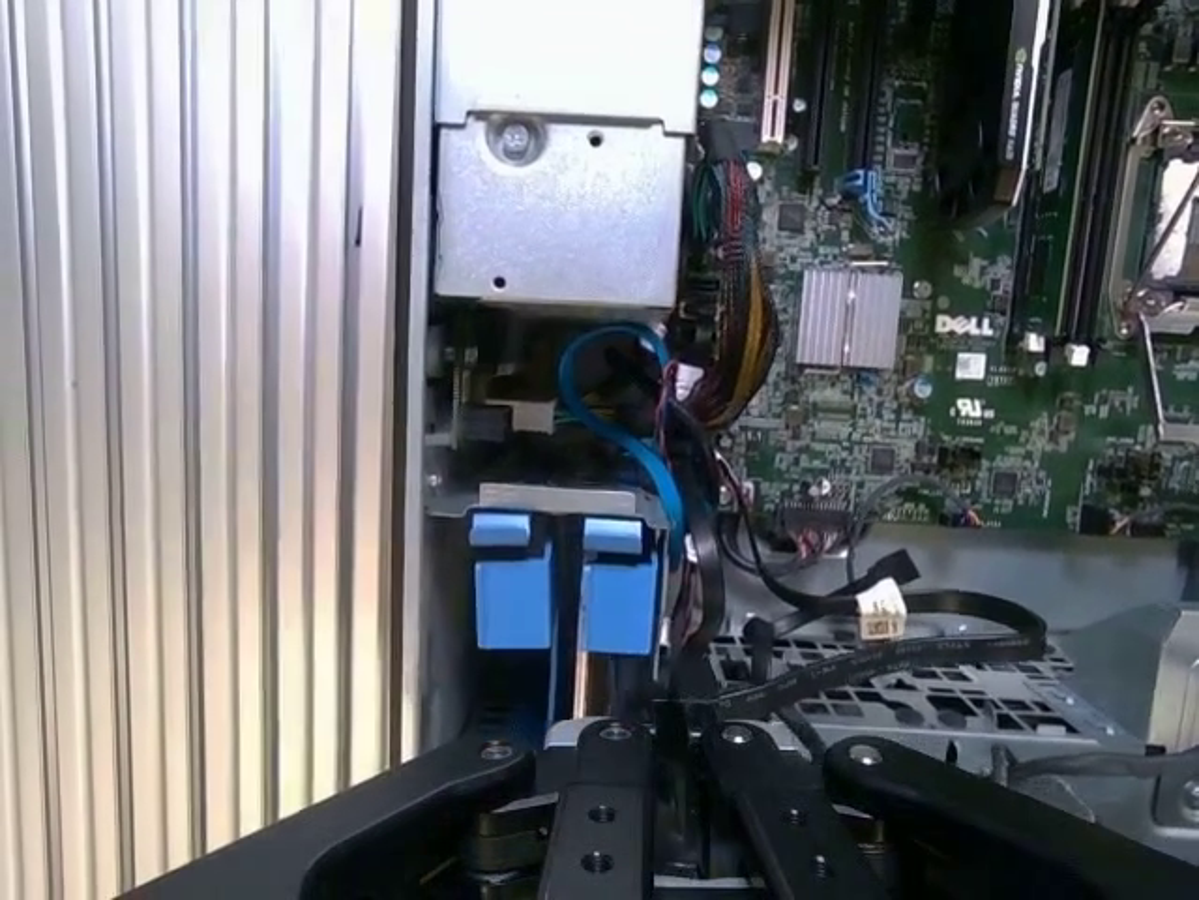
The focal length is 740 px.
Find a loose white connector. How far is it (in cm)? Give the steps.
Pixel: (879, 604)
Opposite edges: (856, 612), (905, 607)
Size in the image = sqrt((905 - 856)^2 + (612 - 607)^2) = 49 px
True size ≈ 2.0 cm
Depth = focal length * true size / size in the image = 740 * 2.0 / 49 = 30.2 cm
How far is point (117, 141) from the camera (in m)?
0.34
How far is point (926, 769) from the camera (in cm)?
10.0
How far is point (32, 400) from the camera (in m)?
0.36
